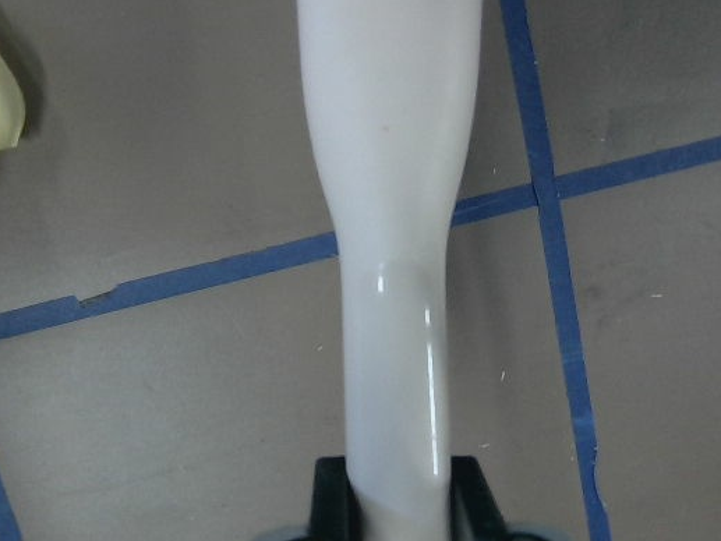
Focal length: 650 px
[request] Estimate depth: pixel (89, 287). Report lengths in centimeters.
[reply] About 24.6 centimeters from the camera.
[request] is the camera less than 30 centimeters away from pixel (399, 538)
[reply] Yes
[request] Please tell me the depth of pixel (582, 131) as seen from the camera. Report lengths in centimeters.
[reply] 26.2 centimeters.
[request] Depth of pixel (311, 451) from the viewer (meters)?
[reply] About 0.272 meters.
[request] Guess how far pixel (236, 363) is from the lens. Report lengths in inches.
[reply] Depth: 10.2 inches.
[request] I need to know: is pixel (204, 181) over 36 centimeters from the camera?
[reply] No
